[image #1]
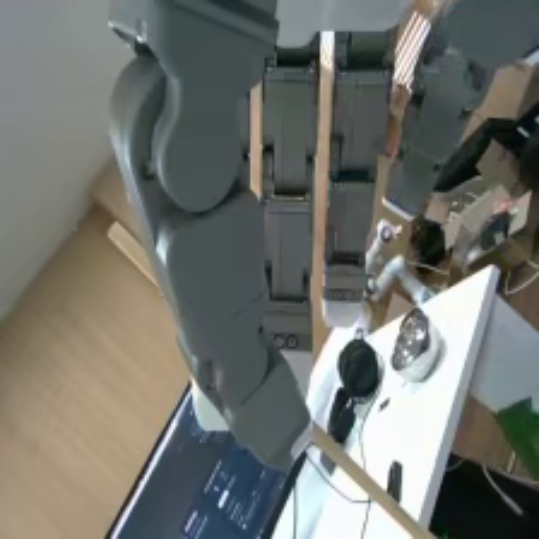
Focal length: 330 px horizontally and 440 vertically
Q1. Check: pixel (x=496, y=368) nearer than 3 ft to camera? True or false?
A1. true

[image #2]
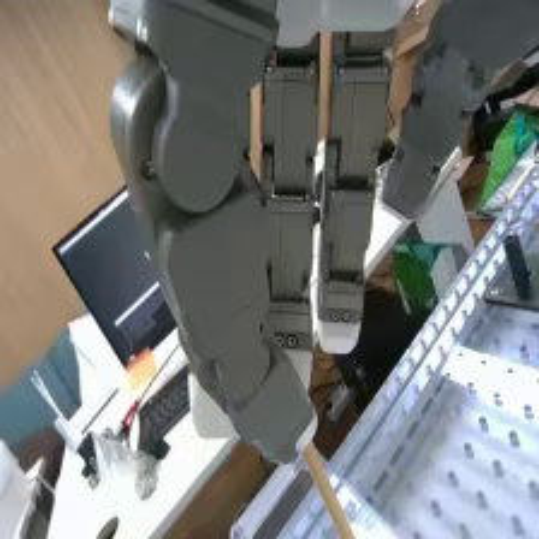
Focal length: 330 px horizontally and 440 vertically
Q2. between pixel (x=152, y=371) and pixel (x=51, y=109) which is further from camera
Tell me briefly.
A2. My answer is pixel (x=51, y=109).

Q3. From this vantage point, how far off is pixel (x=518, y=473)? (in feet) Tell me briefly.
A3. I'd estimate 0.8 ft.

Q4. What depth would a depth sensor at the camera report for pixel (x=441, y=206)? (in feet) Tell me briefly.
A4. I'd say 2.9 ft.

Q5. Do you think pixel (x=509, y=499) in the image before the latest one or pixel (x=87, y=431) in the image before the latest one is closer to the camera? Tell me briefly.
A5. Closer: pixel (x=509, y=499) in the image before the latest one

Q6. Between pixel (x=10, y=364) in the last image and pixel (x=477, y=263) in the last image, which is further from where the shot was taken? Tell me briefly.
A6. That's pixel (x=10, y=364) in the last image.

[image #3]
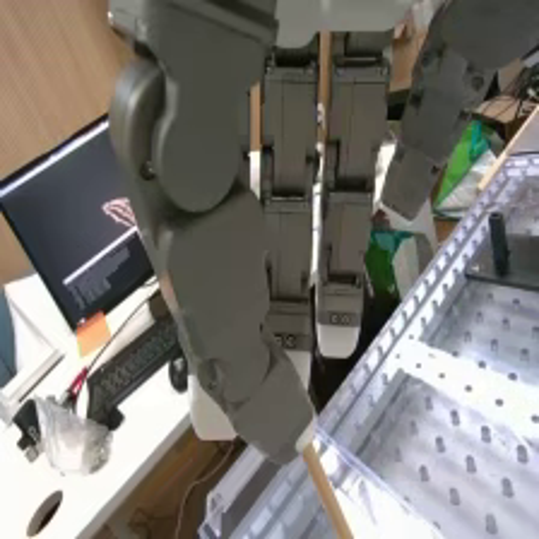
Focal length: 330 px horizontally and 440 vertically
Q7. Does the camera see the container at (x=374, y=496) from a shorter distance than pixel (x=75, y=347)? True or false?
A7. true

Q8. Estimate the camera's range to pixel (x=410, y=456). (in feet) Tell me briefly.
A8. 0.9 ft.

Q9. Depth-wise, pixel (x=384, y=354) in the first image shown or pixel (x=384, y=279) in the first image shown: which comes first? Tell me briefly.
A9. Pixel (x=384, y=354) in the first image shown.

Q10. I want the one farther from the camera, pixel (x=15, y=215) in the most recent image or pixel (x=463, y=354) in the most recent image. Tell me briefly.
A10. I'd go with pixel (x=15, y=215) in the most recent image.

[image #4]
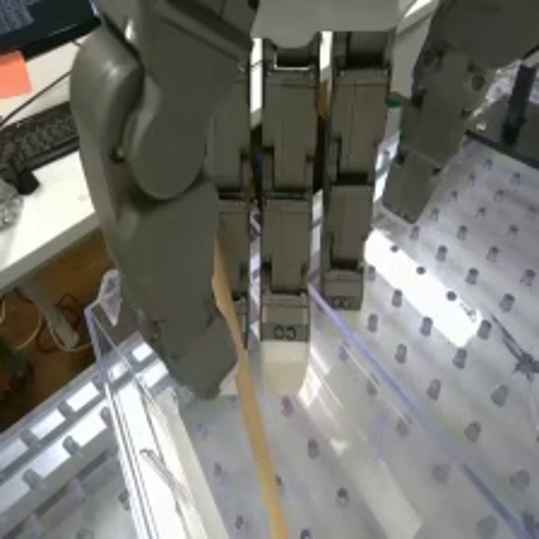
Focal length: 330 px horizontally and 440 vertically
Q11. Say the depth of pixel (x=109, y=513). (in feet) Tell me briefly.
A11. Roughly 0.7 ft.

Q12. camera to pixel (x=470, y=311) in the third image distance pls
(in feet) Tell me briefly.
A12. It's 1.2 ft away.

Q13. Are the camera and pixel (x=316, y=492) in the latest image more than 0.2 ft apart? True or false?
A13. true

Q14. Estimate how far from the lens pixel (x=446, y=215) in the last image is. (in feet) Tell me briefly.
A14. 0.9 ft, roughly.

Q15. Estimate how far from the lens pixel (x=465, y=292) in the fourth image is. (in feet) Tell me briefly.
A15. Somewhere near 0.8 ft.

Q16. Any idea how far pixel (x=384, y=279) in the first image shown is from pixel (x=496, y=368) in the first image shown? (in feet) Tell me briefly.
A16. About 6.5 ft apart.

